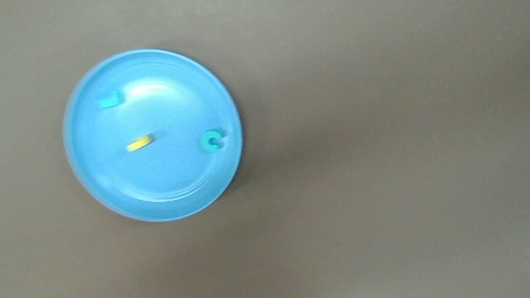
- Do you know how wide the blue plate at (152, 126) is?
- ~19.8cm
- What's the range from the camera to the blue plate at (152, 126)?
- ~46.4cm
